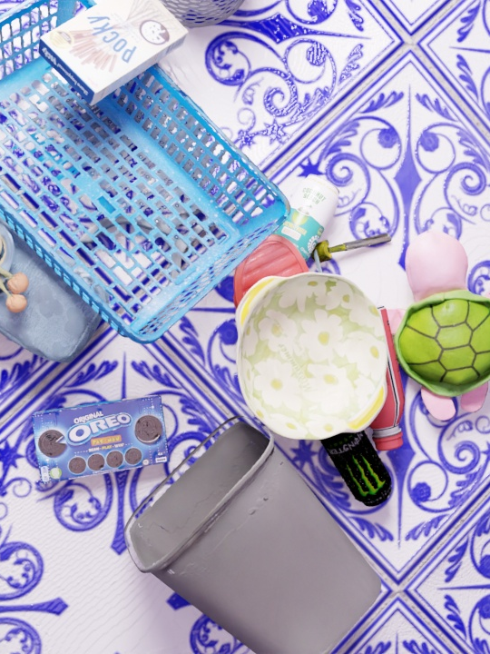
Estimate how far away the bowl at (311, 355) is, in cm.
95.1
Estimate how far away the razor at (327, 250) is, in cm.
104.6
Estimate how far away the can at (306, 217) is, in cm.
101.7
